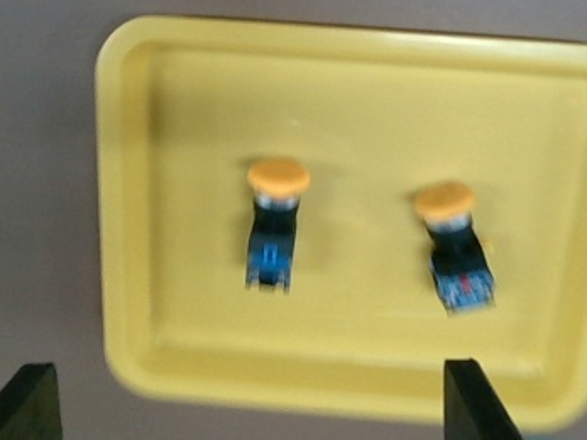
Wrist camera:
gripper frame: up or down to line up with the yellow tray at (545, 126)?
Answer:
up
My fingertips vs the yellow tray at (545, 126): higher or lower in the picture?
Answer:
lower
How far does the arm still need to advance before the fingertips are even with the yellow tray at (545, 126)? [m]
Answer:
0.252 metres
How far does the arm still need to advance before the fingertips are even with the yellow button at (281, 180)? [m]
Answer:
0.245 metres
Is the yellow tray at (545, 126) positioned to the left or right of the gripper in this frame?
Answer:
right
